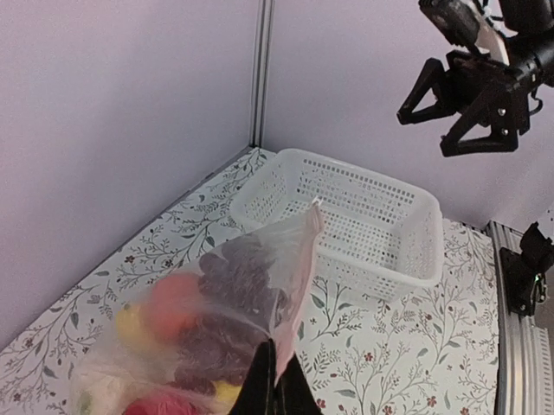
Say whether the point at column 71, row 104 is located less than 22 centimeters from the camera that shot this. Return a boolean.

False

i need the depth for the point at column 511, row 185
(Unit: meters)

0.604 meters, roughly.

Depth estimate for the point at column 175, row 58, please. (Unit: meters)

Depth: 0.480 meters.

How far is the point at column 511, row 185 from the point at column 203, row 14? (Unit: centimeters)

Close to 83.8 centimeters.

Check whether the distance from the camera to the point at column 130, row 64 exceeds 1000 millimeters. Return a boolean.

False

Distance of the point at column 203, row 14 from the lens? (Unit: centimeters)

It's roughly 49.1 centimeters from the lens.

